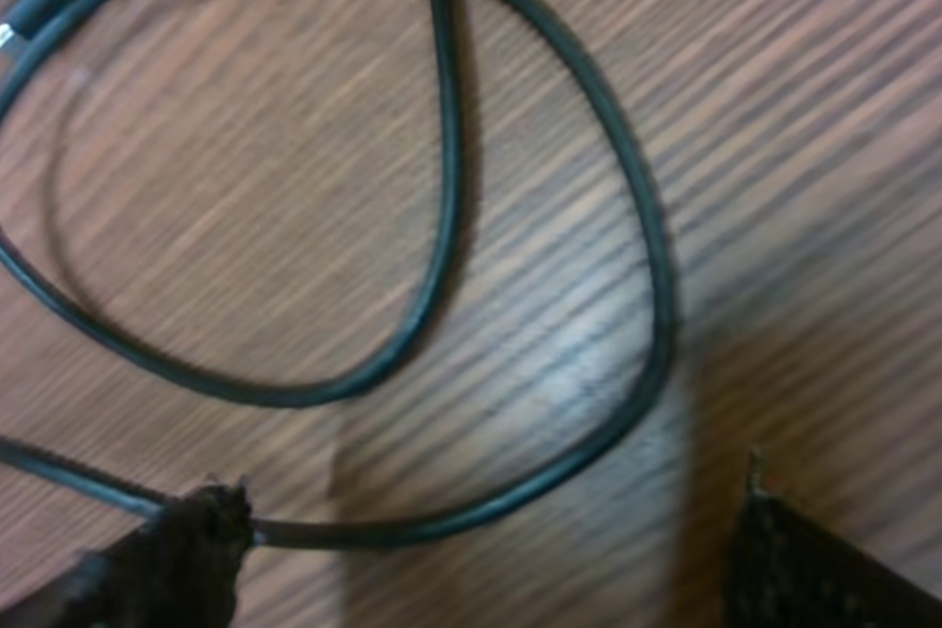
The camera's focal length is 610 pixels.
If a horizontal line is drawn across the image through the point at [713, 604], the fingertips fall above it.
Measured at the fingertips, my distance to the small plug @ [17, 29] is 0.181 metres.
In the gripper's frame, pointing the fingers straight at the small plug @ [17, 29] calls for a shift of 0.130 metres left and 0.069 metres up.
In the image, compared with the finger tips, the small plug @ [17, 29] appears higher.
